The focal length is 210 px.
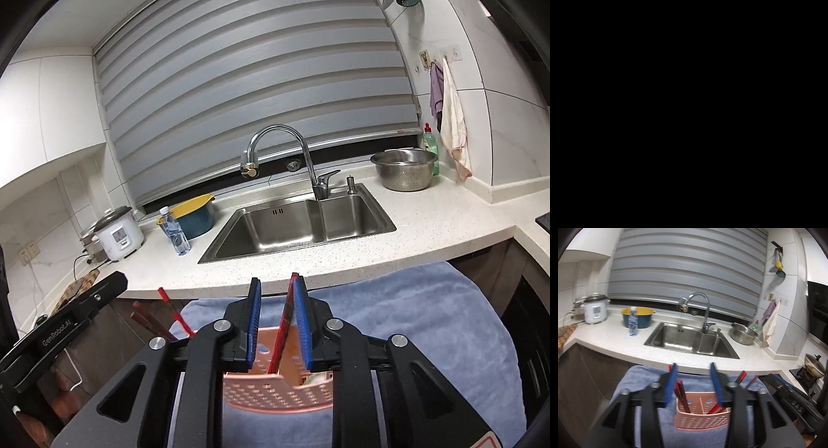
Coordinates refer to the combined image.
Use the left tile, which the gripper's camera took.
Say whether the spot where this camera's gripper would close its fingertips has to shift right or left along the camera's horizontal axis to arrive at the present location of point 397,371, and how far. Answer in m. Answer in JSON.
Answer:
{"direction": "right", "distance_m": 0.042}

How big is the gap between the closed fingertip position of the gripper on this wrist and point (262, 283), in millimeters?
348

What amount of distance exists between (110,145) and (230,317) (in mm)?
1487

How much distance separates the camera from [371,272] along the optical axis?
1.356 feet

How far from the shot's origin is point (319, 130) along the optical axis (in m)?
0.86

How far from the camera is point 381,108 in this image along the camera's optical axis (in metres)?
0.76

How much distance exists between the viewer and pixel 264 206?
36.84 inches

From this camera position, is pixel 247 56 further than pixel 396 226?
Yes

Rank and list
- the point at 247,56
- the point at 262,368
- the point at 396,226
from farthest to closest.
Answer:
the point at 247,56 > the point at 396,226 > the point at 262,368

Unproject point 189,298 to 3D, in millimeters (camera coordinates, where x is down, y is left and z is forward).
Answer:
(184, 240, 537)

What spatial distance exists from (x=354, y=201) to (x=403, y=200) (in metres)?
0.21

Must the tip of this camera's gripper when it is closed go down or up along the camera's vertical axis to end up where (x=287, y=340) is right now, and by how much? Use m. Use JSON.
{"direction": "down", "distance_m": 0.087}

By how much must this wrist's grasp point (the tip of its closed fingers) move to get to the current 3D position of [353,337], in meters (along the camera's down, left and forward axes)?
(0.005, -0.029, -0.056)

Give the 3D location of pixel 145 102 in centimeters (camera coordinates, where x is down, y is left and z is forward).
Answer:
(-71.6, 72.6, 85.2)

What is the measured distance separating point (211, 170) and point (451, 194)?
1057 mm

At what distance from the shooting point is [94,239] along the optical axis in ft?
2.67

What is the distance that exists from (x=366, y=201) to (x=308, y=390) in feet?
2.14

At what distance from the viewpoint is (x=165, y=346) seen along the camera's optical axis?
0.220 feet

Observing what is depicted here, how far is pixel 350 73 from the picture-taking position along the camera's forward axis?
2.312 feet

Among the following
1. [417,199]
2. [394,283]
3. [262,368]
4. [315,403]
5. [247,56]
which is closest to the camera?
[315,403]

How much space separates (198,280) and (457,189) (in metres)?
0.91

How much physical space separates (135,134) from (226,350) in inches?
52.54

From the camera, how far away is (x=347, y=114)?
80.3cm

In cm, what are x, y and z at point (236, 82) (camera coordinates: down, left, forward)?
(-68.0, 18.3, 79.0)

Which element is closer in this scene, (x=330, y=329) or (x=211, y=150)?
(x=330, y=329)

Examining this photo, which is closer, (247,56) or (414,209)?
(414,209)

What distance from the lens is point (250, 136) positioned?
35.86 inches
